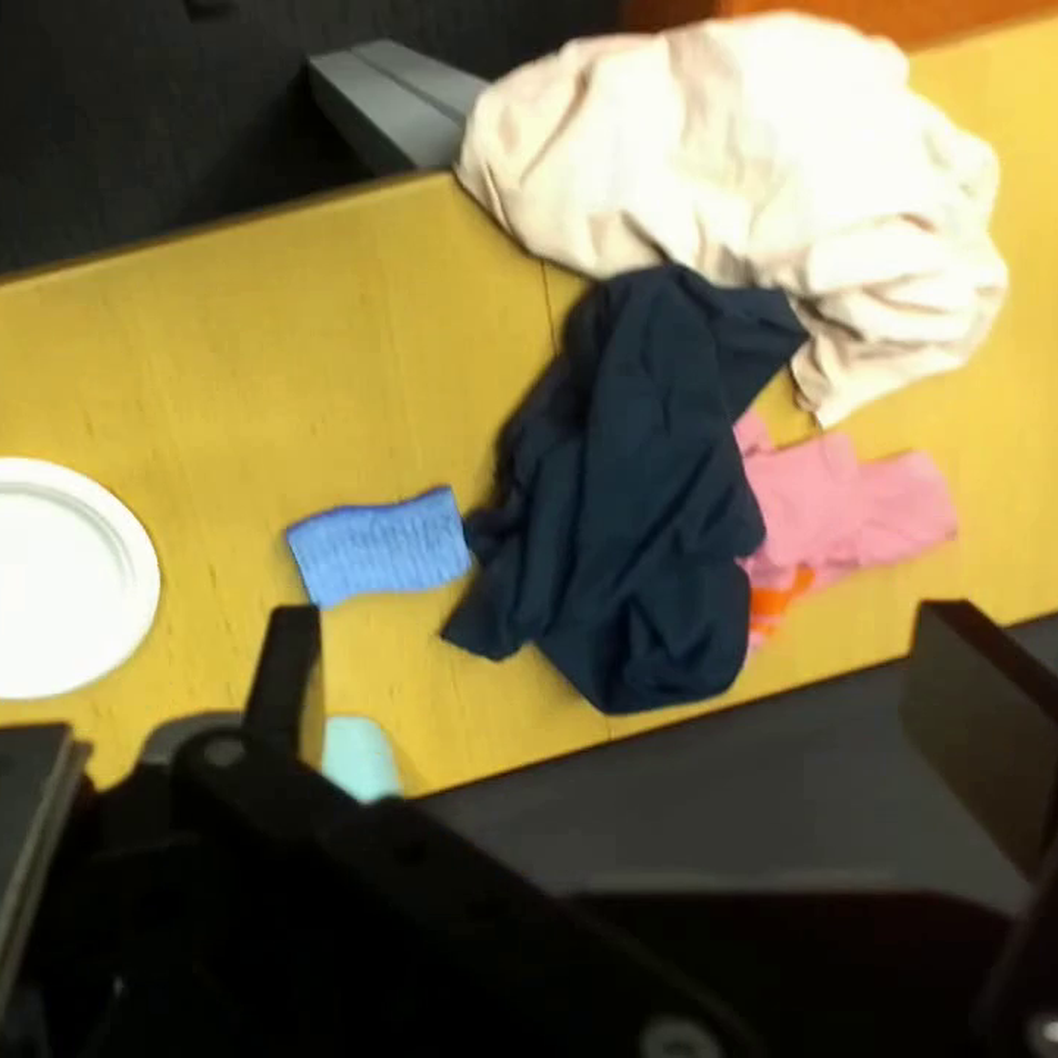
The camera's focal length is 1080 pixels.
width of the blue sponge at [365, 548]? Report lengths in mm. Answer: 57 mm.
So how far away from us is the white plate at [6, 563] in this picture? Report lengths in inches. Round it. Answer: 26 in.
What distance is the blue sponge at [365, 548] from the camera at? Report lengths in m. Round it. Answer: 0.68 m.
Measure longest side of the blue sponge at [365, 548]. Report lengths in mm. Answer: 105 mm.
